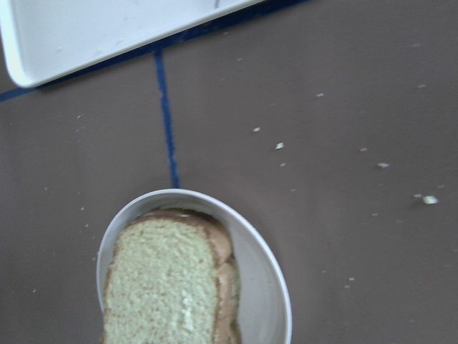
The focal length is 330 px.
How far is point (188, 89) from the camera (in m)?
0.30
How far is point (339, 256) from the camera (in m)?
0.26
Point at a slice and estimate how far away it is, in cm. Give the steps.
Position in the image: (172, 288)
Opposite edges: (107, 276), (237, 276)
Apparent span = 237 - 107 = 130 px
Physical span ≈ 11.3 cm
Distance from the camera = focal length * physical span / apparent span = 330 * 11.3 / 130 = 28.7 cm
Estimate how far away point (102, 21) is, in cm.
33.0
